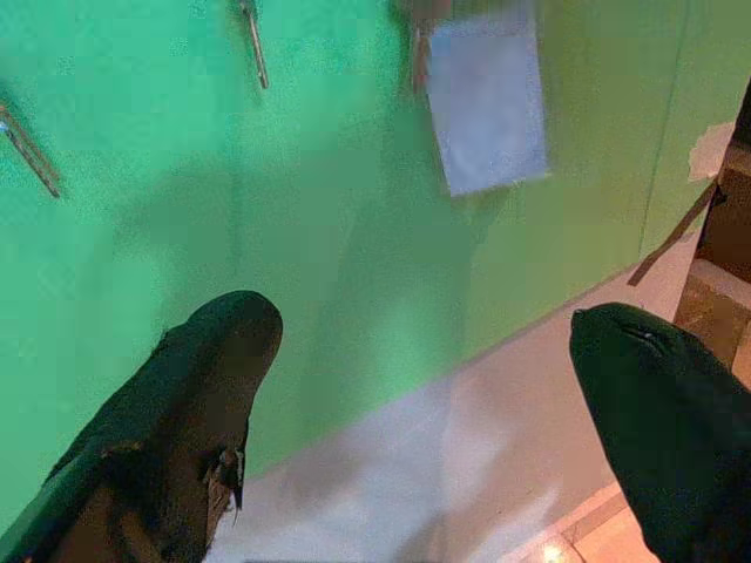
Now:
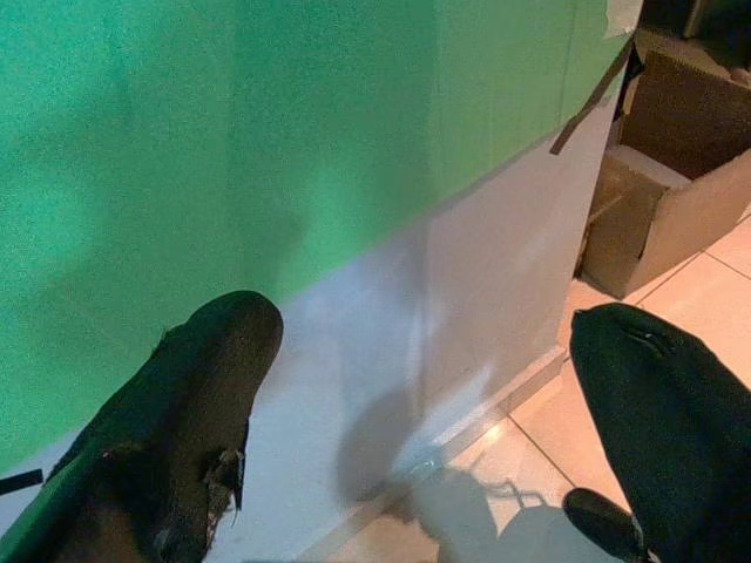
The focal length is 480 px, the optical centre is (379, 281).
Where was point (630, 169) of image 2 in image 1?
[712, 290]
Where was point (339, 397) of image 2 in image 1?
[396, 515]
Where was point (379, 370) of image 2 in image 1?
[439, 489]
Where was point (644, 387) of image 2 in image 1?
on the gripper
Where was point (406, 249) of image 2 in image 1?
[478, 374]
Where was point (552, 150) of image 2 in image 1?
[630, 282]
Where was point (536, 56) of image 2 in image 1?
[618, 202]
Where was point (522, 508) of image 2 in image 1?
out of view
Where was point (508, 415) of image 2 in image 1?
[573, 546]
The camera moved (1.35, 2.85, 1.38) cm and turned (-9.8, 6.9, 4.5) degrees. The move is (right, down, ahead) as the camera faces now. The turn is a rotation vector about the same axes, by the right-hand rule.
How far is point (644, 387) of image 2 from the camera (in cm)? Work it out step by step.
Match in image 1: it moves with the camera, so can't triangulate
Depth ≈ 7.7 cm
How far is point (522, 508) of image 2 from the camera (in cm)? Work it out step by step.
Match in image 1: out of view, so can't triangulate
Depth ≈ 74.2 cm
